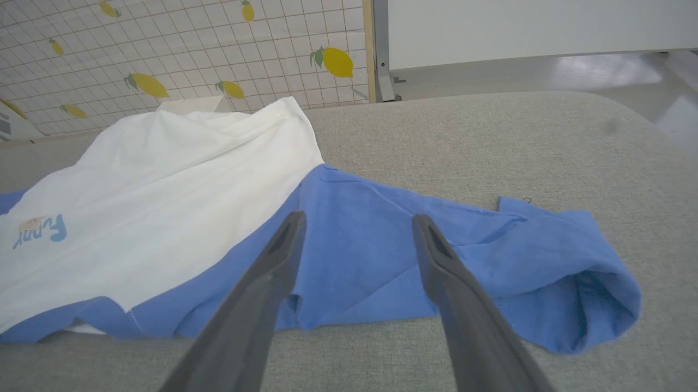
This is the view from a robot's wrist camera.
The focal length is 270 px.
Question: Find the distance between the spot at (435, 90) and the camera.
Answer: Approximately 91.5 cm.

Question: is the spot at (524, 324) closer than 9 cm to the camera
Answer: No.

Question: Please tell me the depth of the cuff at pixel (594, 294) as seen from the camera.
Answer: Approximately 15.3 cm.

Question: Give me the depth of the spot at (387, 70).
Answer: Approximately 86.9 cm.

Question: The spot at (114, 89) is how far from the camera?
Answer: Approximately 77.8 cm.

Question: In this image, is the spot at (399, 58) over 40 cm away from the camera?
Answer: Yes.

